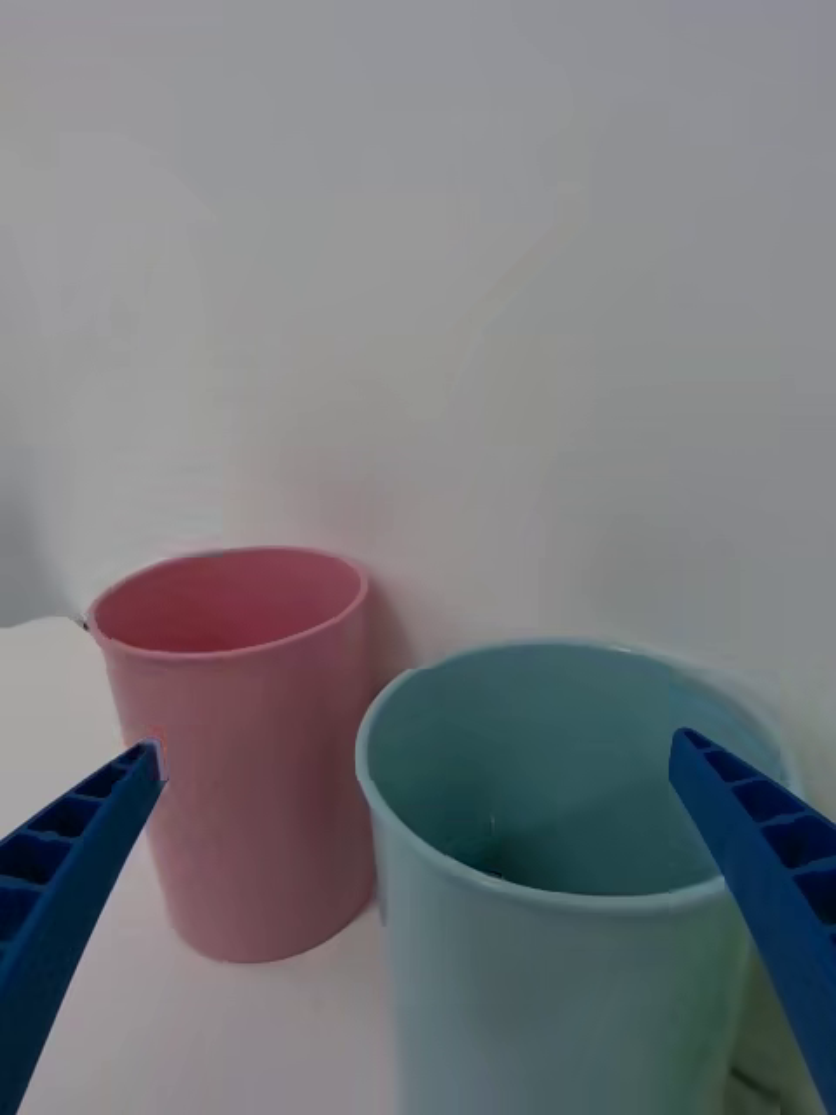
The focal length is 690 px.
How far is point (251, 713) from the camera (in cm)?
36.3
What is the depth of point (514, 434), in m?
0.351
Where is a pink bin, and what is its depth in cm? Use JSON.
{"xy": [256, 694], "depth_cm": 35.9}
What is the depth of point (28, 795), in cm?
58.3
